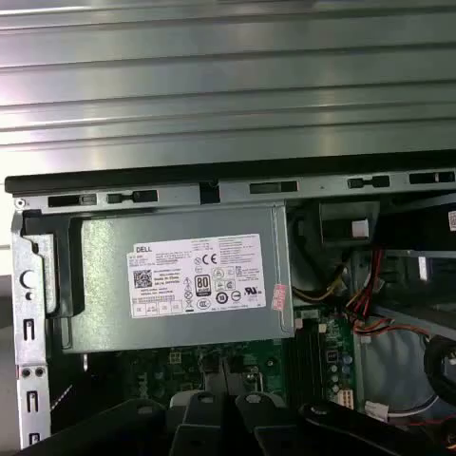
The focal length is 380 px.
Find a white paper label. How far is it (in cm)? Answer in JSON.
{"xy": [207, 275], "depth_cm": 21.5}
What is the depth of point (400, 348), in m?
0.37
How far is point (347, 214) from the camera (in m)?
0.22
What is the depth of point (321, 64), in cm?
38.4
